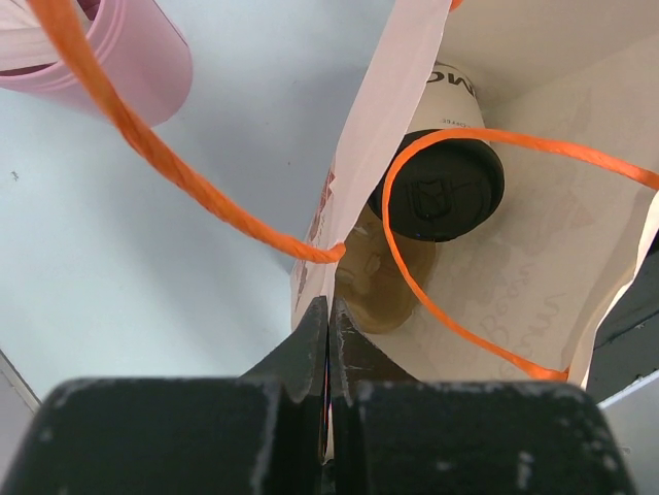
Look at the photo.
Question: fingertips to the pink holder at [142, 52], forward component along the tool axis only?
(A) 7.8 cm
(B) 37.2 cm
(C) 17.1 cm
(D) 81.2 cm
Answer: (C) 17.1 cm

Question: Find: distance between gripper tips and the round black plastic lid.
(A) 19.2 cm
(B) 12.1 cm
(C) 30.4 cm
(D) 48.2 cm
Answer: (B) 12.1 cm

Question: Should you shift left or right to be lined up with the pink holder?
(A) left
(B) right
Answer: (A) left

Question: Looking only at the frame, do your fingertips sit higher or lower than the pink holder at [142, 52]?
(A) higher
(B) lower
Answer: (B) lower

